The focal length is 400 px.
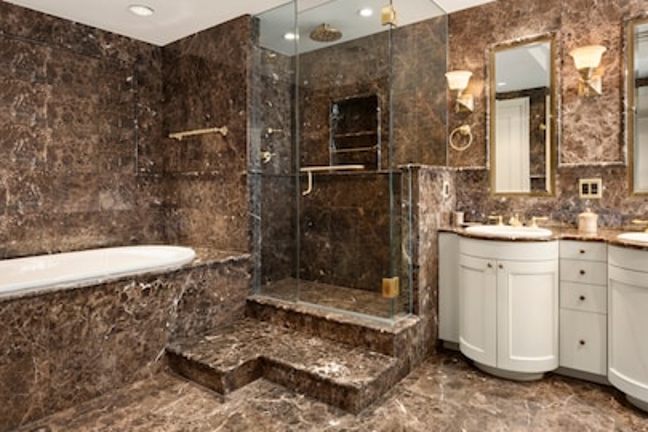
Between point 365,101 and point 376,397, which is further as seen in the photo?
point 365,101

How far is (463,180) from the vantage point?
3.13m

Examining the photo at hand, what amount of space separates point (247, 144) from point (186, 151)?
84 centimetres

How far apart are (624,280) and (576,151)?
0.94m

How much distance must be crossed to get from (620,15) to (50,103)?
418 centimetres

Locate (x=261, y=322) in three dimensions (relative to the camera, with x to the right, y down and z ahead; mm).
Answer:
(-460, 787, 3147)

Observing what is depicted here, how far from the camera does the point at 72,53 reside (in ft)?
10.9

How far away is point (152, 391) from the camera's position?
8.29ft

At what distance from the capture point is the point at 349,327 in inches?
105

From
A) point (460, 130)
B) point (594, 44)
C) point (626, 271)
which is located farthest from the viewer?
point (460, 130)

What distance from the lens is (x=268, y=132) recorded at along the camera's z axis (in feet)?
11.1

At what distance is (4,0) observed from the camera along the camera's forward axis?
9.65ft

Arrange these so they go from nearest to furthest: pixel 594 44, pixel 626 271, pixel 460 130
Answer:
pixel 626 271, pixel 594 44, pixel 460 130

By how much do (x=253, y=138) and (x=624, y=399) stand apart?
2.97 metres

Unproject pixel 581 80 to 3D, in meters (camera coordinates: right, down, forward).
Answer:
(1.72, -0.91, 2.53)

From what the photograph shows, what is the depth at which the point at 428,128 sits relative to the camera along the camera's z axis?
10.4 ft

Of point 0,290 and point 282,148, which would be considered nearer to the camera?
point 0,290

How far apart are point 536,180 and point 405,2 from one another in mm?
1568

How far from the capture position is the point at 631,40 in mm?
2362

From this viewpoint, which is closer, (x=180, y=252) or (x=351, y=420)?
(x=351, y=420)

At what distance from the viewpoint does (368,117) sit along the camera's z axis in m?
3.45

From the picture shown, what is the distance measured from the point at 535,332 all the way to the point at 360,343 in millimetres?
1055

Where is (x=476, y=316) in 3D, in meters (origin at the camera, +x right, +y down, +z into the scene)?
(0.98, 0.63, 2.59)
